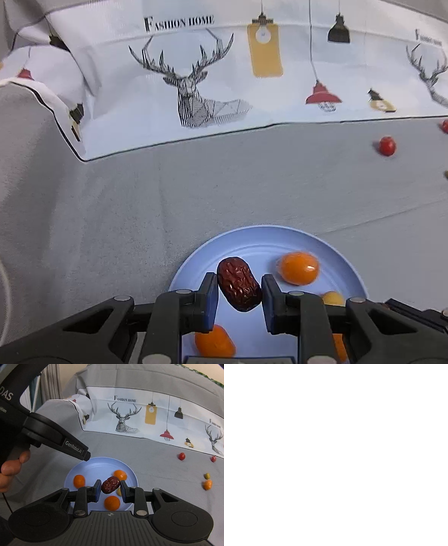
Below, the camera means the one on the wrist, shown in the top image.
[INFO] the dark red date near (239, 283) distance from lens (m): 0.134
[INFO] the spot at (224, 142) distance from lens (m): 0.422
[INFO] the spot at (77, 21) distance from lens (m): 0.374
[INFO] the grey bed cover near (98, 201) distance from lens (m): 0.349
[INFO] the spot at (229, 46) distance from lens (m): 0.474
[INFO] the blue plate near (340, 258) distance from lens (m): 0.262
